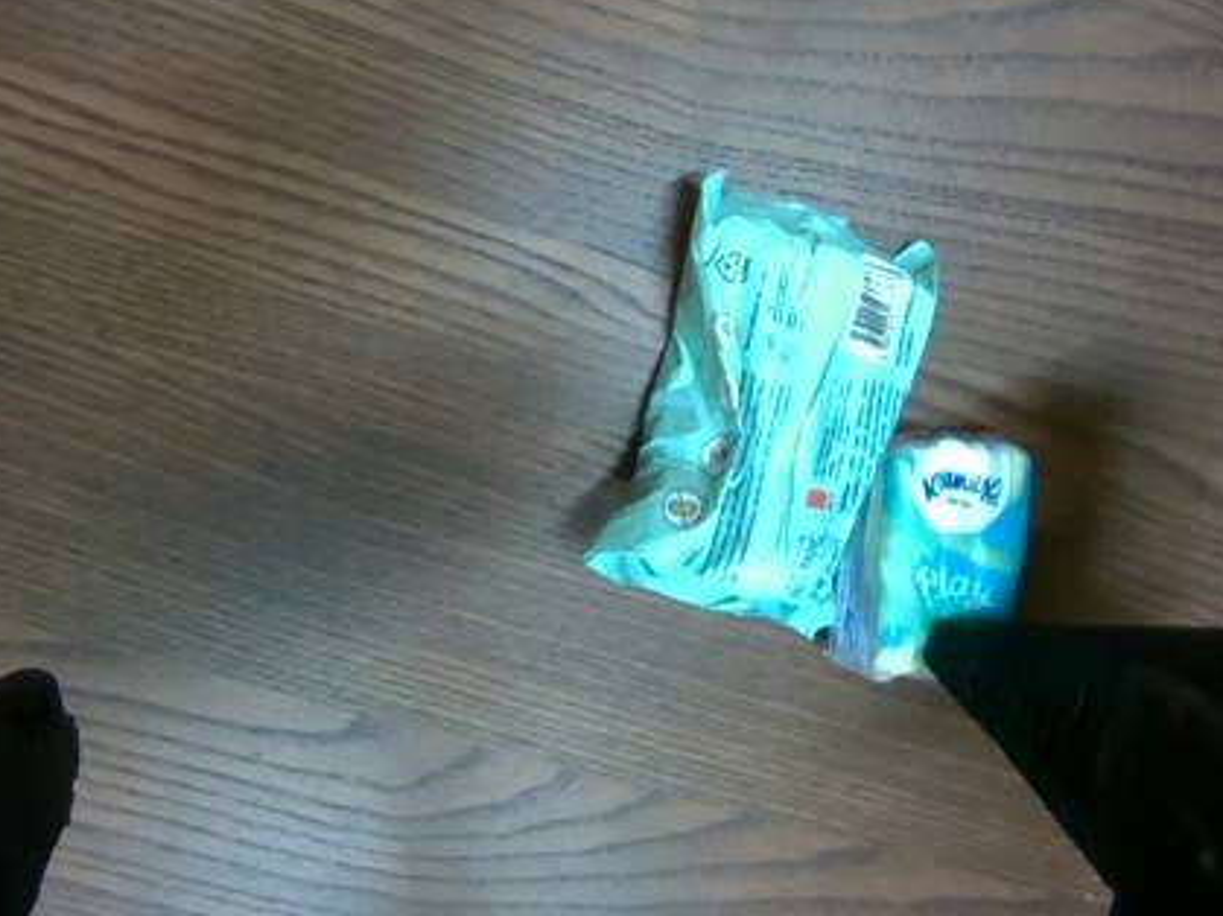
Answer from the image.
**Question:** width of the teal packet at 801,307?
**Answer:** 0.068 metres

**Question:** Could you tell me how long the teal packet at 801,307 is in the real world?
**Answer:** 0.119 metres

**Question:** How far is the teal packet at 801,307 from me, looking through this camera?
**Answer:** 0.269 metres

